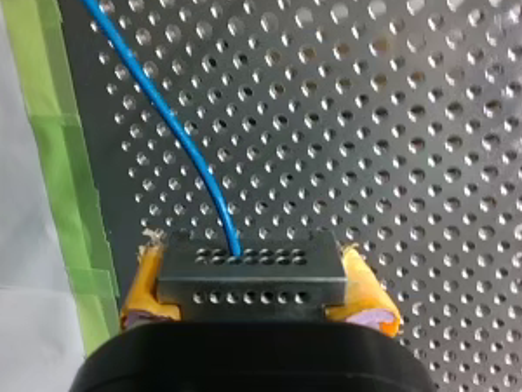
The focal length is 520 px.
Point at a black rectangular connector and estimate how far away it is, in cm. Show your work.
Position in the image: (251, 276)
Endpoints: (157, 277), (345, 277)
Apparent size = 345 - 157 = 188 px
Real size: about 4.0 cm
Distance from the camera = focal length * real size / apparent size = 520 * 4.0 / 188 = 11.1 cm
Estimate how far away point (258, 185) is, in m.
0.35
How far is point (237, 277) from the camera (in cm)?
11.1
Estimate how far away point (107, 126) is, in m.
0.36
